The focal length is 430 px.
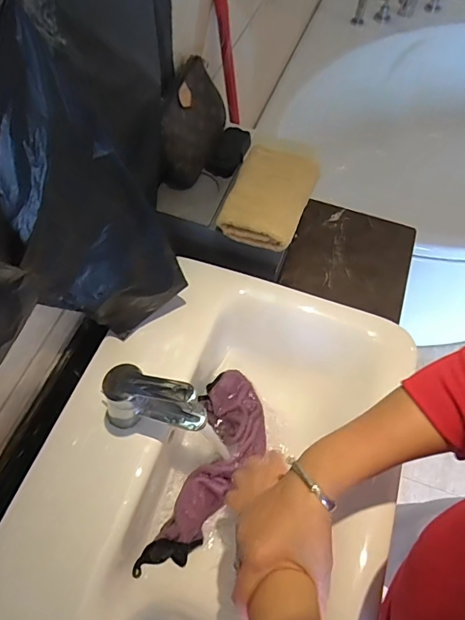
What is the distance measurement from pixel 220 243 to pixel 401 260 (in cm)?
39.5

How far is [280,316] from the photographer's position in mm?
686

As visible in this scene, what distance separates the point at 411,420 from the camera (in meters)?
0.37

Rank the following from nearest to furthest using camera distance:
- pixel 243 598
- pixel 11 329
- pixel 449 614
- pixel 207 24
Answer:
pixel 449 614
pixel 243 598
pixel 11 329
pixel 207 24

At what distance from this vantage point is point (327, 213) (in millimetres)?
929

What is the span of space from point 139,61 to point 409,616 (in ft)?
2.07

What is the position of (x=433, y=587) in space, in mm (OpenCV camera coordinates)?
(142, 195, 288)

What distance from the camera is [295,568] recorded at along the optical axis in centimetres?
35.8

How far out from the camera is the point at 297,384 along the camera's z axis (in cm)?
68.0

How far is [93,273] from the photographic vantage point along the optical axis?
0.51 m

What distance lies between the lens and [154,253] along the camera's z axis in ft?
1.78

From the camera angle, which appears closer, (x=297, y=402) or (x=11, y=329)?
(x=11, y=329)

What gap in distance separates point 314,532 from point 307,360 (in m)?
0.35

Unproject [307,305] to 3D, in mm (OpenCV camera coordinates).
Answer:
(118, -6, 675)

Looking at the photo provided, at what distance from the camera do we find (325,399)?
671 mm

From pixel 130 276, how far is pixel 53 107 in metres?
0.20

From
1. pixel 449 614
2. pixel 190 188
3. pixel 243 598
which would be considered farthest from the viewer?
pixel 190 188

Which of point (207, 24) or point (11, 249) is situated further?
point (207, 24)

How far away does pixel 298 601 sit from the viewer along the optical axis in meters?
0.35

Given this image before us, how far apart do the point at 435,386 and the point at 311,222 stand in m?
0.58

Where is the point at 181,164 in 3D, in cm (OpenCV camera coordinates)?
(-8.2, -23.1, 71.7)

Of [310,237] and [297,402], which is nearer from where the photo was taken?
[297,402]

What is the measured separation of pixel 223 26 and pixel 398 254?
0.54 meters
